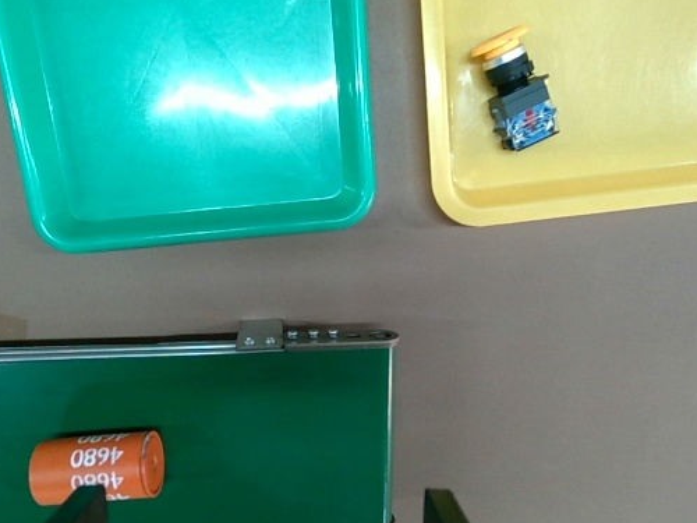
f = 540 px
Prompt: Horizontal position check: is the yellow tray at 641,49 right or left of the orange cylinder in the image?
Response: Right

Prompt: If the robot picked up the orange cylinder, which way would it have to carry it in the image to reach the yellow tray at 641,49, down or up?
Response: Up

